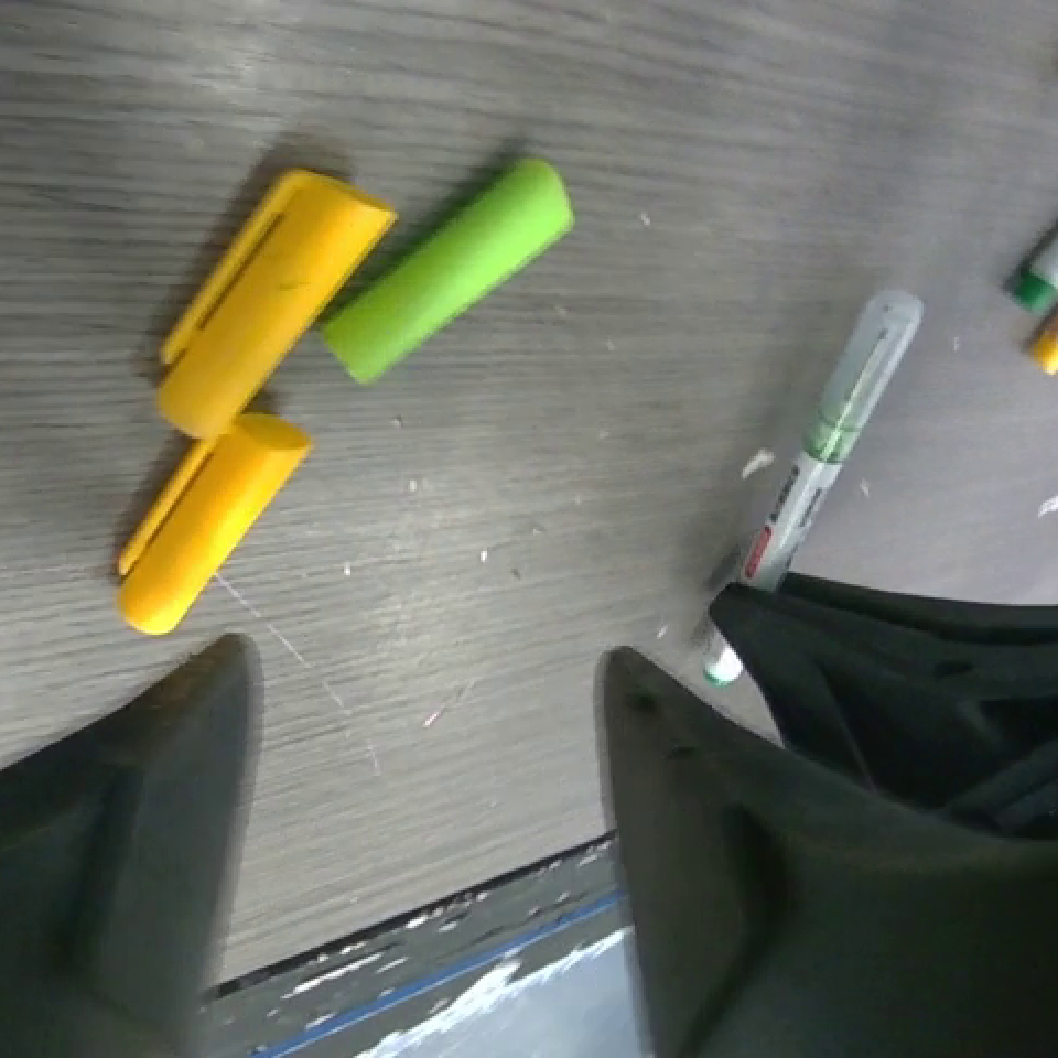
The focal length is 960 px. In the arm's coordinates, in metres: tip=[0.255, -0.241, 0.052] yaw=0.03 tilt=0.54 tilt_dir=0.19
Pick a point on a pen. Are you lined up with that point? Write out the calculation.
Pen: at (889, 318)
Spot straight below the gripper: (315, 503)
Gap right in the picture ≈ 0.148 m
Gap up in the picture ≈ -0.006 m, after correcting for the viewing angle (in raw pixels, the point is above the landing spot)
Picture right, in the arm's axes = (cos(yaw), sin(yaw)) = (cos(0.03), sin(0.03)) = (1.000, 0.030)
Picture up, in the arm's axes = (-sin(yaw), cos(yaw)) = (-0.030, 1.000)
Move = gap right × picture right + gap up × picture up = 0.148 × (1.000, 0.030) + (-0.006) × (-0.030, 1.000) = (0.148, -0.002) m
Goal = tip + move = (0.255, -0.241) + (0.148, -0.002) = (0.403, -0.243) m
Distance to move = √(0.148² + (-0.002)²) = 0.148 m
Lined up (within 0.02 m)? 0.148 ≥ 0.02, so no
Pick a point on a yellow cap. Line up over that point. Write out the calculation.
Yellow cap: at (241, 463)
Spot straight below the gripper: (315, 503)
Gap right in the picture ≈ -0.015 m
Gap up in the picture ≈ 0.022 m
Picture right, in the arm's axes = (cos(yaw), sin(yaw)) = (cos(0.03), sin(0.03)) = (1.000, 0.030)
Picture up, in the arm's axes = (-sin(yaw), cos(yaw)) = (-0.030, 1.000)
Move = gap right × picture right + gap up × picture up = -0.015 × (1.000, 0.030) + 0.022 × (-0.030, 1.000) = (-0.016, 0.022) m
Goal = tip + move = (0.255, -0.241) + (-0.016, 0.022) = (0.239, -0.219) m
Distance to move = √((-0.016)² + 0.022²) = 0.027 m
Already lined up (within 0.02 m)? 0.027 ≥ 0.02, so no
